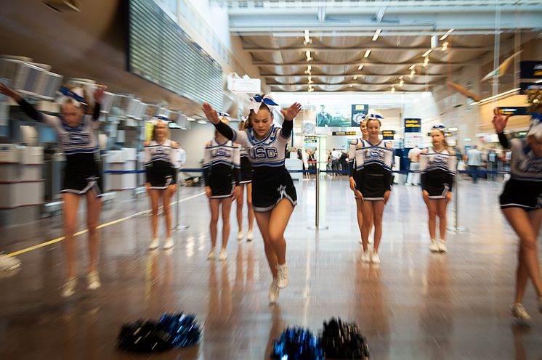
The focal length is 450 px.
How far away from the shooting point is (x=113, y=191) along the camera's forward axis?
1247 cm

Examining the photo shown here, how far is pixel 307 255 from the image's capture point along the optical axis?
249 inches

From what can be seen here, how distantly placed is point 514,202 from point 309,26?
1650 centimetres

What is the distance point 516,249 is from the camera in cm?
680

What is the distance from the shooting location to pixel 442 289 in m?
4.65

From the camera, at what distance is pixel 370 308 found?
4.05m

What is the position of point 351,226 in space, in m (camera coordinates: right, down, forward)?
(1.61, 0.94, 9.02)

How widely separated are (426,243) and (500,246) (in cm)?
111

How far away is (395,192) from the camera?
59.7 feet

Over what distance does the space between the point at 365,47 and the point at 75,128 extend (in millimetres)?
22046

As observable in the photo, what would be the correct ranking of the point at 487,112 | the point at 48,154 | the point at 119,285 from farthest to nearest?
the point at 487,112
the point at 48,154
the point at 119,285

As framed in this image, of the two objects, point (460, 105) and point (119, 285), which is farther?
point (460, 105)

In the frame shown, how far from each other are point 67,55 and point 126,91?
11.4 ft

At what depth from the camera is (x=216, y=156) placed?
616 cm

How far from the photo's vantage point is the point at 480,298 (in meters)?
4.36

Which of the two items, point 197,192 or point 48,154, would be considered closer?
point 48,154

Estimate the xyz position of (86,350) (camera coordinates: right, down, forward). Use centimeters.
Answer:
(-128, 118, 311)

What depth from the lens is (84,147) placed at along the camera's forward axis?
4602mm

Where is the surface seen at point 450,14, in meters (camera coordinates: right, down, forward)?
(7.38, -6.82, 18.41)

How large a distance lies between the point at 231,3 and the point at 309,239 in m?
12.6

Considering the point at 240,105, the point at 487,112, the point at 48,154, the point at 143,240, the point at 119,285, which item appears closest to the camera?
the point at 119,285

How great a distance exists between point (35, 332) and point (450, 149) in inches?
233

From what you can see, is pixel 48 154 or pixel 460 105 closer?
pixel 48 154
